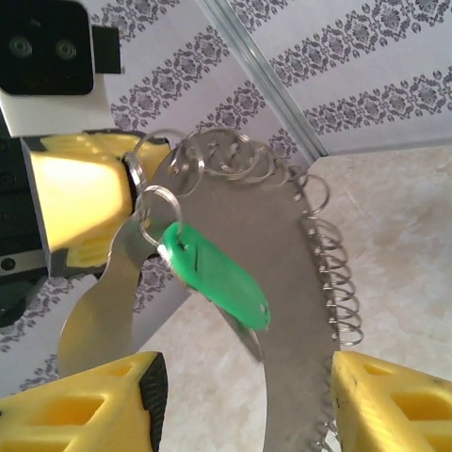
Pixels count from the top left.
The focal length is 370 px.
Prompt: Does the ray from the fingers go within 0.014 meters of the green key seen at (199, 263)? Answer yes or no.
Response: no

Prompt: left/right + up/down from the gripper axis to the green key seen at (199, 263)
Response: Left: 1.3 centimeters, up: 2.1 centimeters.

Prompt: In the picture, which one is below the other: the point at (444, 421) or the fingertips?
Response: The point at (444, 421).

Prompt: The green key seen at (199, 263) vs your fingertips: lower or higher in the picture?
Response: Higher.

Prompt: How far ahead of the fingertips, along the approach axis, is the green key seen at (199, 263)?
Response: Approx. 1.7 centimeters.

